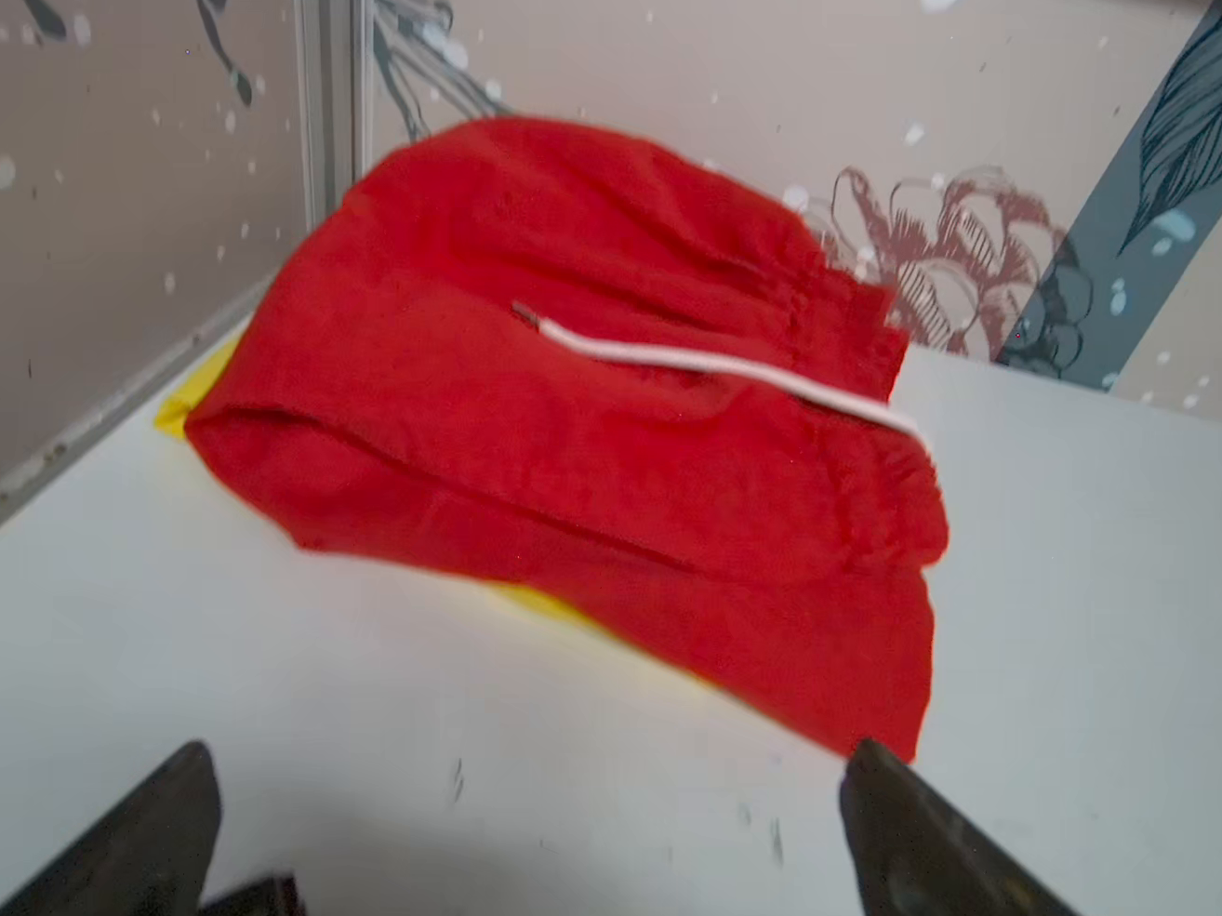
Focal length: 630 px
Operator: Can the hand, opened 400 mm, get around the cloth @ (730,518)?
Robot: Yes.
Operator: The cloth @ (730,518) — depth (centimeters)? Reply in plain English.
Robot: The cloth @ (730,518) lies at roughly 20.8 cm from the camera.
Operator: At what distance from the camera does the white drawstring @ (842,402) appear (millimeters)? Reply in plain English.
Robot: The white drawstring @ (842,402) sits 236 mm from the camera.
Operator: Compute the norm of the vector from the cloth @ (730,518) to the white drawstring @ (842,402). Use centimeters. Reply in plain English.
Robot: A straight line from the cloth @ (730,518) to the white drawstring @ (842,402) would be 6.9 cm long.
